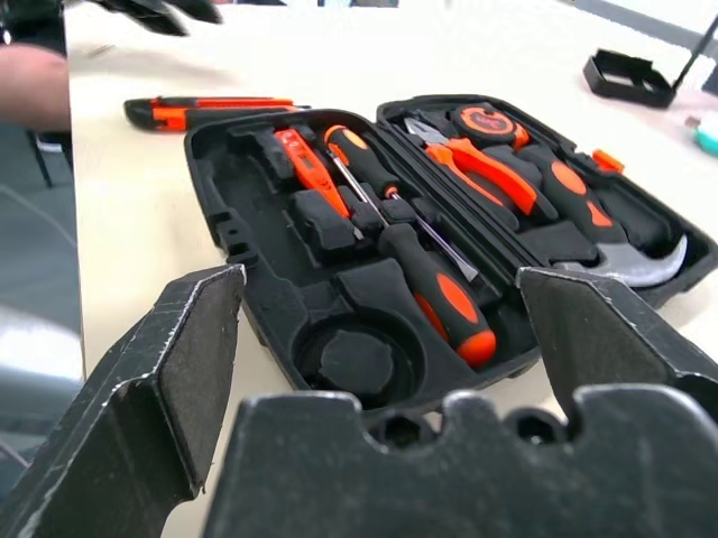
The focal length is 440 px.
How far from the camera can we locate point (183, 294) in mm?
74

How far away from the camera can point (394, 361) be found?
0.198 metres

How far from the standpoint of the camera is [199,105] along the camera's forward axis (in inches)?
13.97

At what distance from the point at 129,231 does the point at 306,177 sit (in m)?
0.114

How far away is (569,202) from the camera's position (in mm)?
297

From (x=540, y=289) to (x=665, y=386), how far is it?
35 mm

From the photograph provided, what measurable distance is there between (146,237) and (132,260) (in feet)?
0.068

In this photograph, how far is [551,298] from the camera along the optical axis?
0.283ft

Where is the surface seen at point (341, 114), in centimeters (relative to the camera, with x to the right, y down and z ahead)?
(-0.9, -12.2, 34.8)

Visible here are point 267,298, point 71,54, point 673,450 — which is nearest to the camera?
point 673,450

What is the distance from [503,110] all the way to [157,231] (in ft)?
1.078

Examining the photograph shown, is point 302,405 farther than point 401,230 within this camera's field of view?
No

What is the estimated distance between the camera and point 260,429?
0.048m

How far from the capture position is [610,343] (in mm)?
68

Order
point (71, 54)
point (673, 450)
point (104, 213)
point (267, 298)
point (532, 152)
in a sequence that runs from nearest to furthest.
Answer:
1. point (673, 450)
2. point (267, 298)
3. point (104, 213)
4. point (532, 152)
5. point (71, 54)

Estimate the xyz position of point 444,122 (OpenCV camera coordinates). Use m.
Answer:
(0.080, -0.126, 0.380)

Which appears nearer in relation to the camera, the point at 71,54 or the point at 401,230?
the point at 401,230

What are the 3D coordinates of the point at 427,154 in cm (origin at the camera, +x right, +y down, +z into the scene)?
(5.4, -8.2, 31.6)

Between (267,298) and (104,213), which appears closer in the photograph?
(267,298)

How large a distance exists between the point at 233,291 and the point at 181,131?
0.308m

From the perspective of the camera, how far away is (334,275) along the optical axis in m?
0.229

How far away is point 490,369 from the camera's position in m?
0.197

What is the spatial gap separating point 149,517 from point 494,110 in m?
0.414
